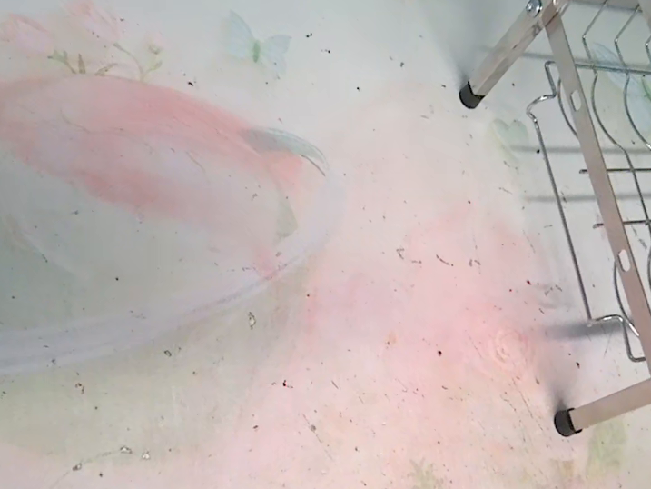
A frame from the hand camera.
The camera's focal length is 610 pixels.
Would the spot at pixel (629, 179) be farther from the viewpoint than the spot at pixel (262, 191)? Reply YES or NO. YES
Would the spot at pixel (353, 387) be farther from the viewpoint than the spot at pixel (24, 374)? Reply YES or NO. YES
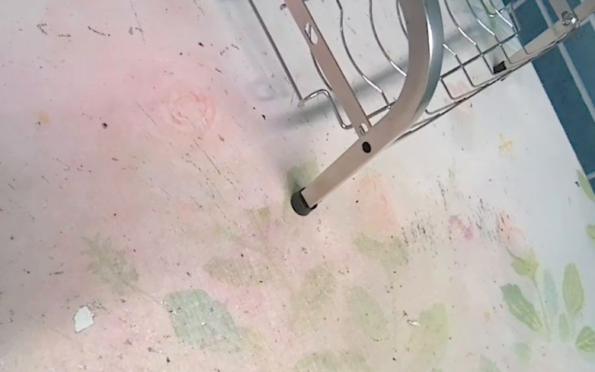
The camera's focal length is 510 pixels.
Would the spot at pixel (290, 338) be farther from the viewpoint than the spot at pixel (578, 194)? Reply YES or NO. NO
Would the spot at pixel (477, 27) be farther from the viewpoint than the spot at pixel (158, 102)? Reply YES or NO. YES
